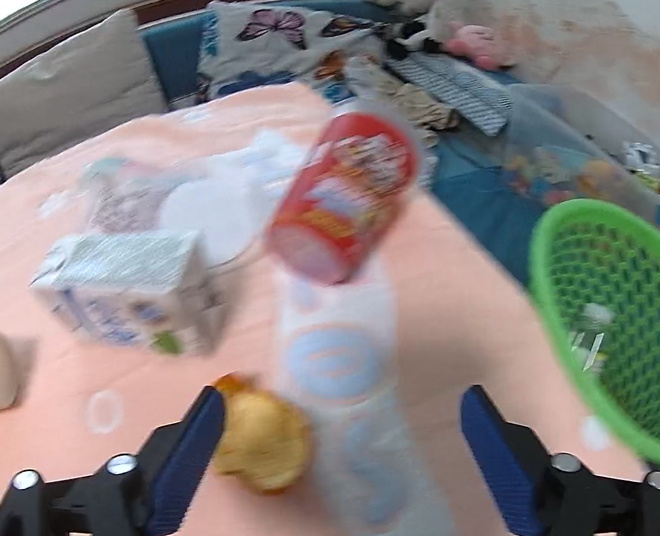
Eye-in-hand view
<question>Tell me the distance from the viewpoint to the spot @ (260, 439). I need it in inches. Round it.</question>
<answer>6 in</answer>
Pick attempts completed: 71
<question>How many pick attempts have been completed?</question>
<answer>A total of 71 pick attempts have been completed.</answer>
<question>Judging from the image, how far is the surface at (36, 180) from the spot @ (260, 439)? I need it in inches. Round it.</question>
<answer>18 in</answer>
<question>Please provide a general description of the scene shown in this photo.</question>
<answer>The photo shows several items on a surface covered with a peach-coloured patterned cloth, with the dark jaws of a gripper visible along the lower edge. Beyond the cloth there is a blue seating area with cushions, folded fabric and soft toys. The image is somewhat blurred.</answer>
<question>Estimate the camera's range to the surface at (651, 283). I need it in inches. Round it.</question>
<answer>12 in</answer>
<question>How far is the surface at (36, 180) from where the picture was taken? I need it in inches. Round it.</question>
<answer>14 in</answer>
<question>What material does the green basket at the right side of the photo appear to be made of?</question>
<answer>The green basket appears to be made of plastic.</answer>
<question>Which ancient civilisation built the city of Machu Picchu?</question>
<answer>Machu Picchu was built by the Inca civilisation in the fifteenth century.</answer>
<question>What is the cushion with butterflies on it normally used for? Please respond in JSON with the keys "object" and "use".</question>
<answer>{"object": "cushion", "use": "providing comfort and support when sitting or reclining"}</answer>
